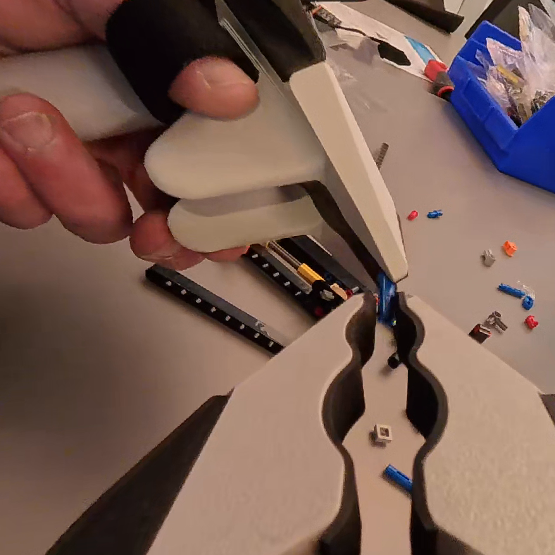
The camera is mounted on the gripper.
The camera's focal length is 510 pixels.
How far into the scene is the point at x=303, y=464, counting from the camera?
7.7 cm.
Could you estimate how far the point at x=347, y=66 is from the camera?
64.8 cm.
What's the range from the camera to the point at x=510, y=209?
51.9 cm.
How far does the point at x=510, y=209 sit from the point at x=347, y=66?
26.9 cm.
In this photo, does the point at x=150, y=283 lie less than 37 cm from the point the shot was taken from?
Yes.
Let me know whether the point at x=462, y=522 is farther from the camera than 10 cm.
No.
